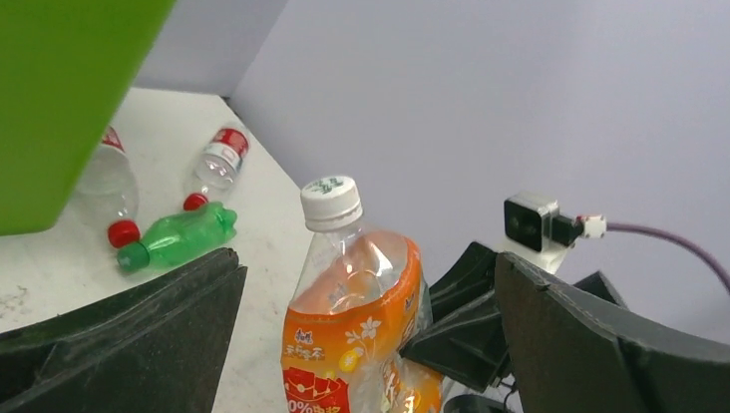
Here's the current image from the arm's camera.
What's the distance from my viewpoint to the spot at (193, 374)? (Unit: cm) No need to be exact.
I'd say 11 centimetres.
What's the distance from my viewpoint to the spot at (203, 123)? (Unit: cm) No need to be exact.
I'd say 83 centimetres.
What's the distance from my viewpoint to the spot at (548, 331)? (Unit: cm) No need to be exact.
I'd say 10 centimetres.
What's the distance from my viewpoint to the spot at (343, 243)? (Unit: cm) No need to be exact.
I'd say 22 centimetres.
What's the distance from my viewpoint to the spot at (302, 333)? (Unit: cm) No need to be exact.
I'd say 21 centimetres.
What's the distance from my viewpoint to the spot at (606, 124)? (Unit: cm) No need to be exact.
I'd say 68 centimetres.
